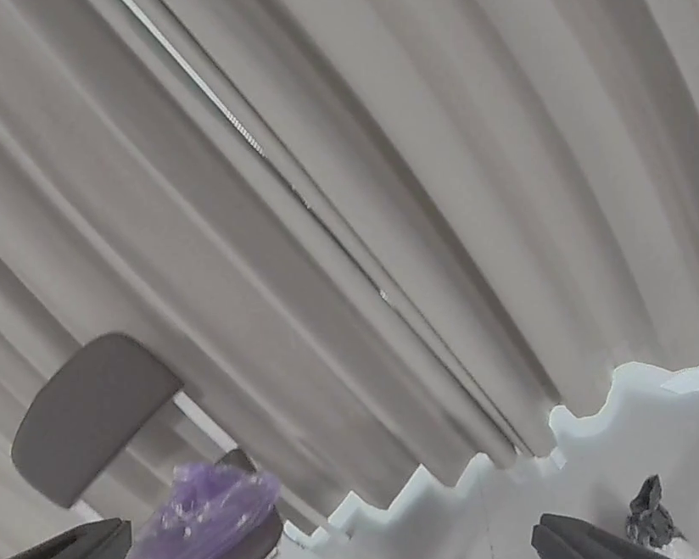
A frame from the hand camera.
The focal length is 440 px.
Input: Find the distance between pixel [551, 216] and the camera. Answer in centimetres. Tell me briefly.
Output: Roughly 72.6cm.
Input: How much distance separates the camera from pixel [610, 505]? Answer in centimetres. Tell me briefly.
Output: Roughly 68.6cm from the viewpoint.
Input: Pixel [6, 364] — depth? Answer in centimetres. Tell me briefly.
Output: 97.7cm.
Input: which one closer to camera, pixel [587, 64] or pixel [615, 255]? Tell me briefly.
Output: Pixel [587, 64].
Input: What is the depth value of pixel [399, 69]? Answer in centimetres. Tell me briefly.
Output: Depth: 61.9cm.
